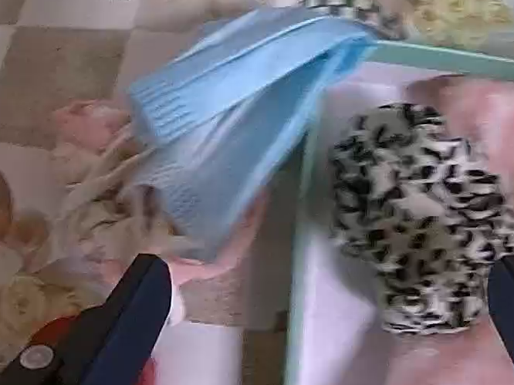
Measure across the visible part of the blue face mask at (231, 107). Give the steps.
Actual size ≈ 4.4 cm
Endpoints: (172, 62), (289, 151)
Apparent size = √((289 - 172)² + (151 - 62)²) = 147 px
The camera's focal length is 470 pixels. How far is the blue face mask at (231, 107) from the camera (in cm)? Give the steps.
Distance = focal length · actual size / apparent size = 470 · 4.4 / 147 = 14.1 cm
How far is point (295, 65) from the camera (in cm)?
13.8
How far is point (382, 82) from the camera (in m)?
0.198
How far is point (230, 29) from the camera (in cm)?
15.0
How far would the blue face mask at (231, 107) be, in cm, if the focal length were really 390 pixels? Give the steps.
Distance = focal length · actual size / apparent size = 390 · 4.4 / 147 = 11.7 cm
